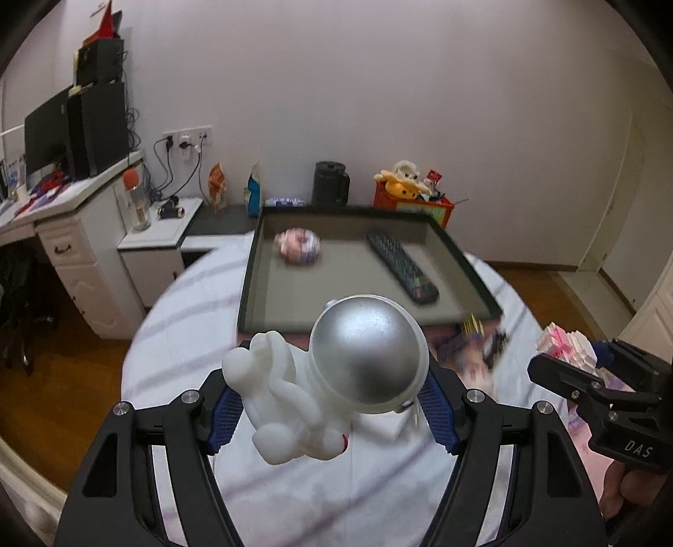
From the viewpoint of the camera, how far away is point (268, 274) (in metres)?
0.34

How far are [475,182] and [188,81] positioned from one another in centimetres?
154.9

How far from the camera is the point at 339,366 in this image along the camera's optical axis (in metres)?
0.08

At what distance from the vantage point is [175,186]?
1040mm

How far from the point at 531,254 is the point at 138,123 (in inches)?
110.79

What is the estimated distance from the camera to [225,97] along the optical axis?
2.744 ft

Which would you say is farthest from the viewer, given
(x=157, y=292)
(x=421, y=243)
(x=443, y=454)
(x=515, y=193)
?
(x=515, y=193)

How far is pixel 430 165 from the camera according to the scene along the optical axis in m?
1.17

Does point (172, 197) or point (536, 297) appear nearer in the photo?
point (172, 197)

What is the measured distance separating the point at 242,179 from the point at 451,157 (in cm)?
105.6

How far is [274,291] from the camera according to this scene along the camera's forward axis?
31.5 cm

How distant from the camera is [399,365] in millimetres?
77

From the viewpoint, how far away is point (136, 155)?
84.0cm

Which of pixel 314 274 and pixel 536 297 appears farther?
pixel 536 297

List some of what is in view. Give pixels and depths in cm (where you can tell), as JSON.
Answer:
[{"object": "bed", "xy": [294, 505]}, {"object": "white astronaut", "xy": [332, 378], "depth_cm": 7.5}, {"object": "dark tray", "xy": [467, 269], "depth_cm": 31.4}, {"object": "remote", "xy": [401, 267], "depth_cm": 35.5}]

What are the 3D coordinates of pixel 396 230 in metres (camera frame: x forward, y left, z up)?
(0.422, -0.112, 0.078)

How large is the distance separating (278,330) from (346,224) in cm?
24.6

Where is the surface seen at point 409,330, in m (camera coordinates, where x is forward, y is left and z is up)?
(0.083, -0.027, -0.018)
